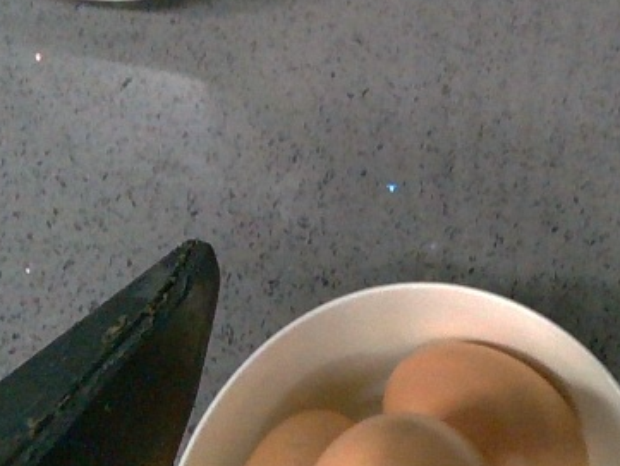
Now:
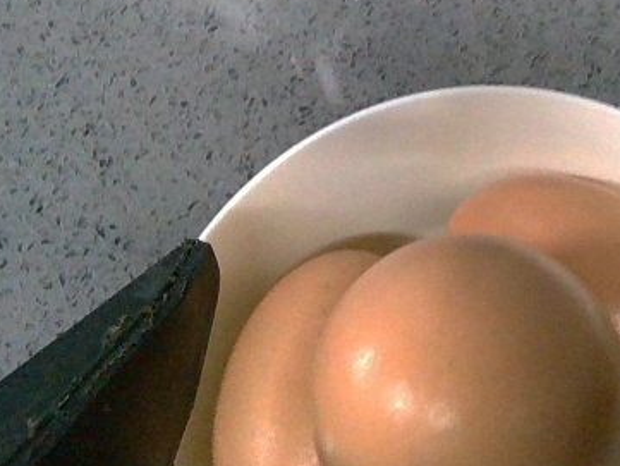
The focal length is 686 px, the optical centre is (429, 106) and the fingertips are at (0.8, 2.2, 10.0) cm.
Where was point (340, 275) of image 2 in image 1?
[309, 436]
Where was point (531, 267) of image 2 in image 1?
[436, 439]
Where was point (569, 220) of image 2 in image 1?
[473, 382]
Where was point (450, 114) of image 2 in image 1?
[386, 307]
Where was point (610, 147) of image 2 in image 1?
[500, 327]
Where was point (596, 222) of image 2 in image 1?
[491, 384]
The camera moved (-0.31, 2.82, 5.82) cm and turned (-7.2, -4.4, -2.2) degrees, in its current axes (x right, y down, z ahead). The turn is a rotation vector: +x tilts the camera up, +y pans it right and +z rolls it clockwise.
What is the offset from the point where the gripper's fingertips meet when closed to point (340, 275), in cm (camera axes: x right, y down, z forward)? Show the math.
Match in image 1: (309, 436)
Lens distortion: small
With the camera's turn undone = (309, 436) rotated by (7.2, 4.4, 2.2) degrees = (357, 329)
Disparity in y = 329 - 275 = 54 px
Pixels from centre = 329 - 106 = 223 px
Depth = (focal length * move down - pixels from centre * move ahead) / disparity = (686 * 2.82 - 223 * 5.82) / 54 = (1934.52 - 1297.86) / 54 = 636.66 / 54 = 11.8 cm
Right of the camera = (x - centre x) * depth / focal length = (340 - 429) * 11.8 / 686 = -1.5 cm
Down from the camera = (y - centre y) * depth / focal length = (275 - 106) * 11.8 / 686 = 2.9 cm
Offset = (right, down, depth) - fingertips = (-1.5, 2.9, 11.8) - (0.8, 2.2, 10.0) = (-2.3, 0.7, 1.8) cm
Between the fingers? maybe
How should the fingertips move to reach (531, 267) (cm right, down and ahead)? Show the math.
Match in image 1: (436, 439)
Lens distortion: small
With the camera's turn undone = (436, 439) rotated by (7.2, 4.4, 2.2) degrees = (477, 340)
Disparity in y = 340 - 267 = 73 px
Pixels from centre = 340 - 106 = 234 px
Depth = (focal length * move down - pixels from centre * move ahead) / disparity = (686 * 2.82 - 234 * 5.82) / 73 = (1934.52 - 1361.88) / 73 = 572.64 / 73 = 7.8 cm
Right of the camera = (x - centre x) * depth / focal length = (531 - 429) * 7.8 / 686 = 1.2 cm
Down from the camera = (y - centre y) * depth / focal length = (267 - 106) * 7.8 / 686 = 1.8 cm
Offset = (right, down, depth) - fingertips = (1.2, 1.8, 7.8) - (0.8, 2.2, 10.0) = (0.4, -0.4, -2.2) cm
Between the fingers? maybe
